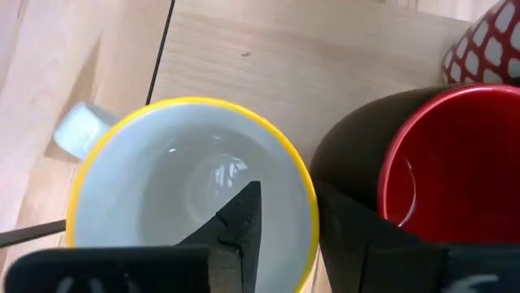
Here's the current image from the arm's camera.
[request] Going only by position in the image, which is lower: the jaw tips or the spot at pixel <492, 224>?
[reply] In the image, the spot at pixel <492, 224> appears lower than the jaw tips.
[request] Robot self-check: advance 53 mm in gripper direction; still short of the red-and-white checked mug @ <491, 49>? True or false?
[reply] true
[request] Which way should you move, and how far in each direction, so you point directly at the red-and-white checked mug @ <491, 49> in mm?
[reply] Needs 128 mm right and 56 mm up to point at the red-and-white checked mug @ <491, 49>.
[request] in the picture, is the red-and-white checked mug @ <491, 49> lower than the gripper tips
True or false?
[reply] False.
